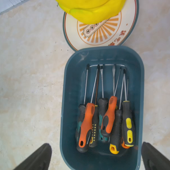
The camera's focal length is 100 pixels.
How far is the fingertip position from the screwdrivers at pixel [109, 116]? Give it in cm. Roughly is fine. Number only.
12
